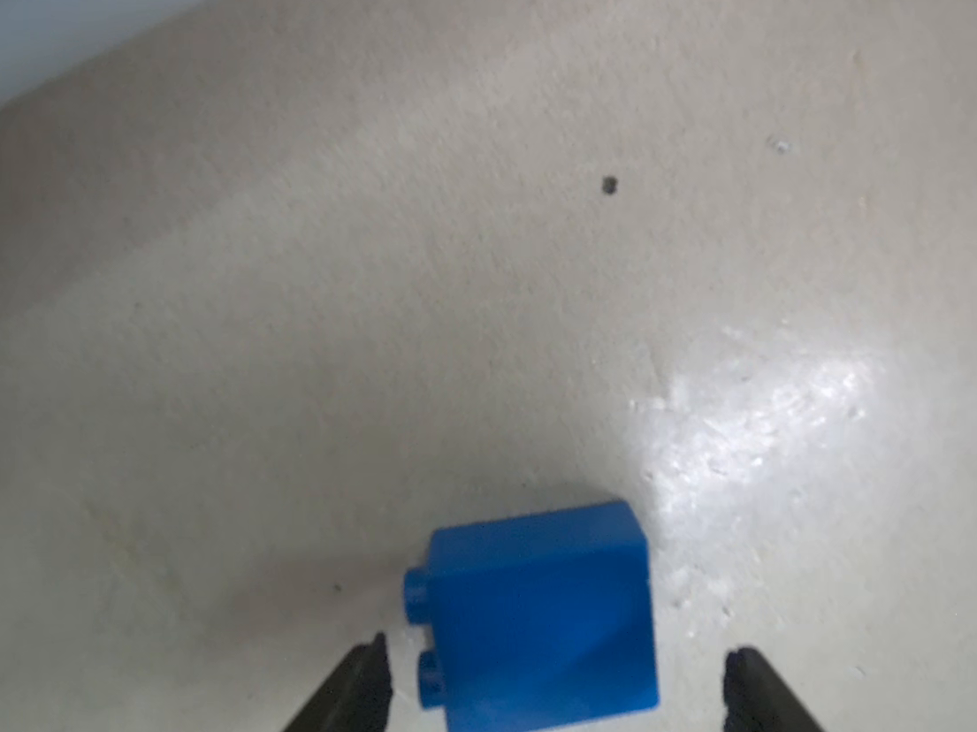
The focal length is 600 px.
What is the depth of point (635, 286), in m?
0.110
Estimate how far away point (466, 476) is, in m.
0.112
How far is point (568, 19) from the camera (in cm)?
10.1
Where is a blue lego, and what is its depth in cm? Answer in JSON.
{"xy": [532, 599], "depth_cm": 10.1}
